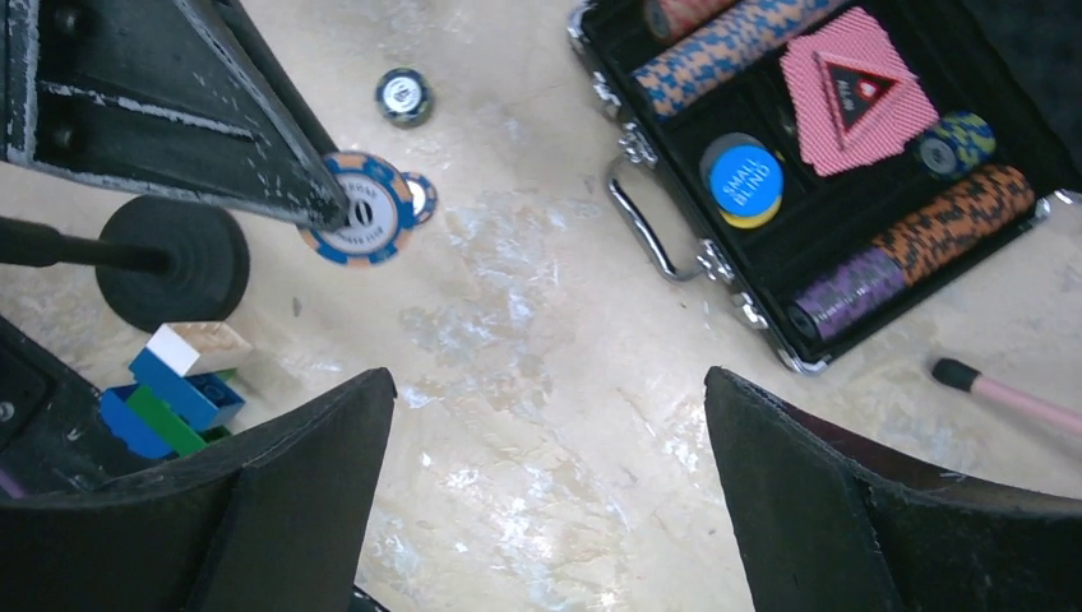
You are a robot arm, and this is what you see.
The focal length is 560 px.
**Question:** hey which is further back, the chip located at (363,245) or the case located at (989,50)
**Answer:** case

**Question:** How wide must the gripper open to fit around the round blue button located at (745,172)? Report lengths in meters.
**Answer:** 0.051

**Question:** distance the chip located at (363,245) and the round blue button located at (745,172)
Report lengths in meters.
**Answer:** 0.290

